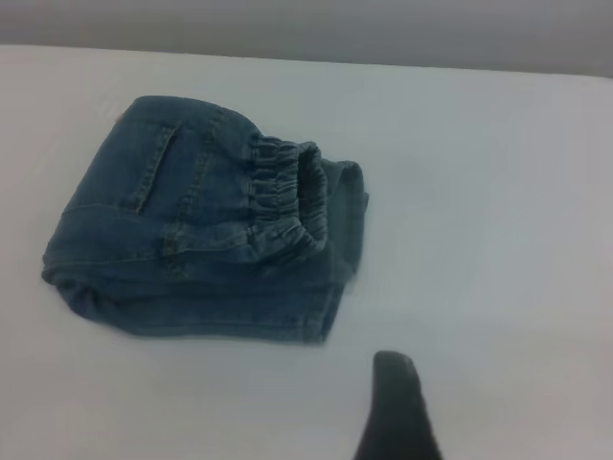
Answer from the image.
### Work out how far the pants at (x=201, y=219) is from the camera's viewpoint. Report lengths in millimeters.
448 mm

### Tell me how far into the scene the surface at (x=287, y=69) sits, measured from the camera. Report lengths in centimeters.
75.5 cm

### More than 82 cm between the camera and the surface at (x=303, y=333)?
nope

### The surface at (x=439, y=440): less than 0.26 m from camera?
nope

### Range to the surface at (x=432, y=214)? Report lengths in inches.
22.5 in

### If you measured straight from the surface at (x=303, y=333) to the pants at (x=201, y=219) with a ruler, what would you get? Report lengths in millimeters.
120 mm

